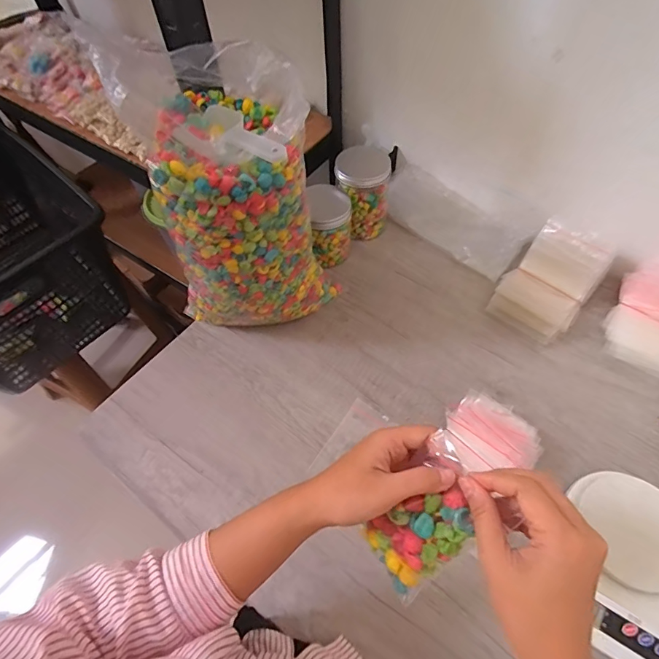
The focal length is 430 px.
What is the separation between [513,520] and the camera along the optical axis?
0.28 metres

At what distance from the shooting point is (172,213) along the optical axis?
45.1 cm

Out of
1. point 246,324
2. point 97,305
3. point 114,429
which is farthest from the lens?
point 97,305

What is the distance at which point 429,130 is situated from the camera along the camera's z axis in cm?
75.3

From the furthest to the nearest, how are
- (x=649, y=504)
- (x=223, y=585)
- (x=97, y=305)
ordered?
(x=97, y=305), (x=649, y=504), (x=223, y=585)

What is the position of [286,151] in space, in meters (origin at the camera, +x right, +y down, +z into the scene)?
(-0.041, -0.171, 0.410)

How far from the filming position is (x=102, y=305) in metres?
0.97

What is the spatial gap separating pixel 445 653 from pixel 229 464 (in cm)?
31.0

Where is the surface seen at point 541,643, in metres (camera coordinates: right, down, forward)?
(0.114, 0.169, 0.230)

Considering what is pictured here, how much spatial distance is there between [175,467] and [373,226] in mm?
500

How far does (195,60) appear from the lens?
0.45 m

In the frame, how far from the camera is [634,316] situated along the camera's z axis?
0.63 m

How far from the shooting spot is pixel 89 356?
5.148 ft

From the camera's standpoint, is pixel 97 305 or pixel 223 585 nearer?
pixel 223 585

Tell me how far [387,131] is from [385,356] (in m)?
0.44

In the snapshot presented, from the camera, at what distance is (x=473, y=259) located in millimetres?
723

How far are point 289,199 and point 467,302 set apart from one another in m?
0.36

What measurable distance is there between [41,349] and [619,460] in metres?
1.06

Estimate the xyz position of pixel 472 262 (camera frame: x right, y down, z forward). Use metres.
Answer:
(0.241, -0.114, 0.721)

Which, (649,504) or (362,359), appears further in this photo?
(362,359)

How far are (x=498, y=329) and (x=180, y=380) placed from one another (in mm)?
477

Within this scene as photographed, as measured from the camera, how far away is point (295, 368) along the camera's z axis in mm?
621

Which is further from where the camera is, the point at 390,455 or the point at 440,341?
the point at 440,341
